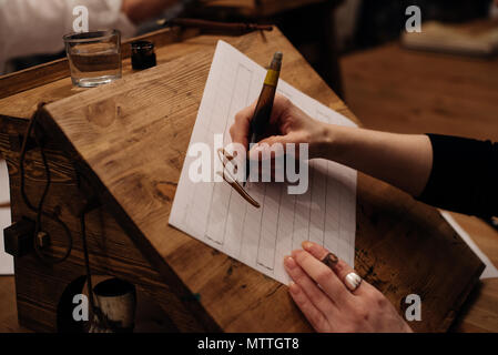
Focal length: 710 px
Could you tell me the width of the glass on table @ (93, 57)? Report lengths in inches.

Around 3.5 inches.

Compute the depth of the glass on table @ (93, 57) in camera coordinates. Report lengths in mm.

Around 1014 millimeters.

